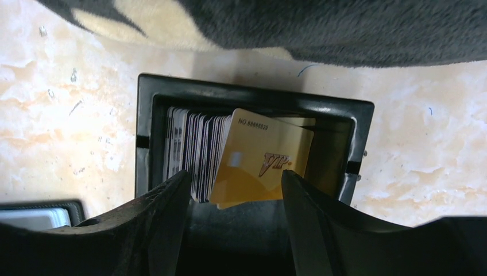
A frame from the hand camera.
Approach-axis distance from fingertips to the gold card located at (265, 161), please. Round it.
1 centimetre
Gripper pointing at the black box located at (252, 98) with under 3 centimetres of offset from its axis?
[A] No [B] Yes
A
left/right distance from the fingertips to the gold card located at (265, 161)
Round it.
right by 2 centimetres
